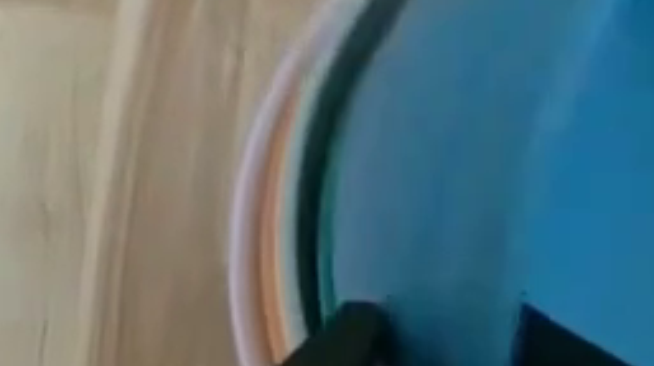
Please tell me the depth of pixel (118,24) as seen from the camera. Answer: About 283mm from the camera.
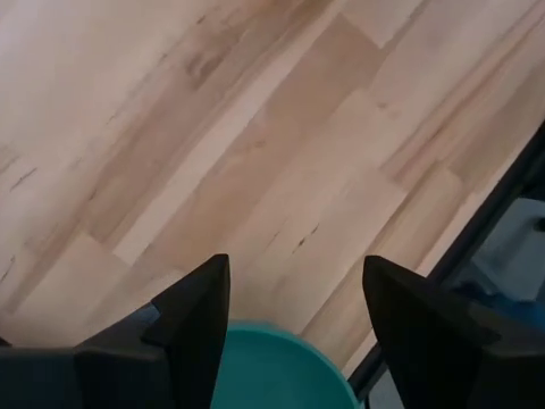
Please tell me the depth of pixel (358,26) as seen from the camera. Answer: About 290mm from the camera.
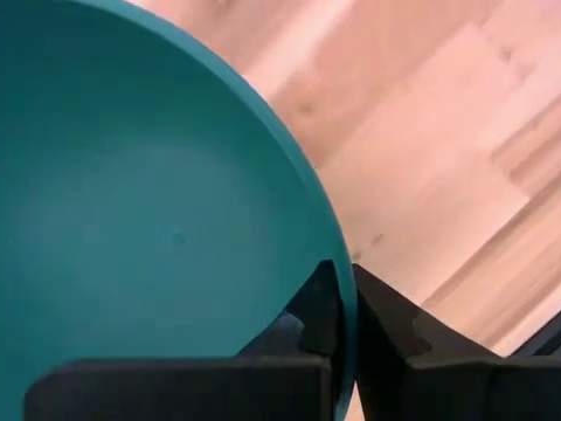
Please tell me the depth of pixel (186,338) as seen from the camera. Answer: About 135mm from the camera.
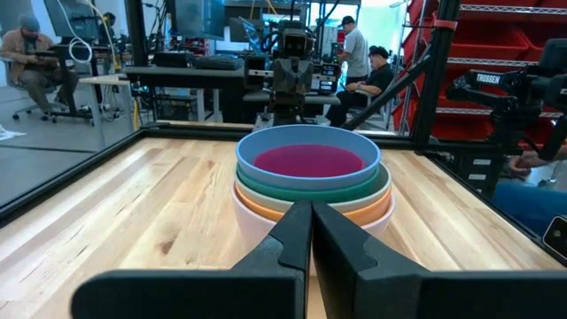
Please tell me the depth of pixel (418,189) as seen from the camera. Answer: About 548mm from the camera.
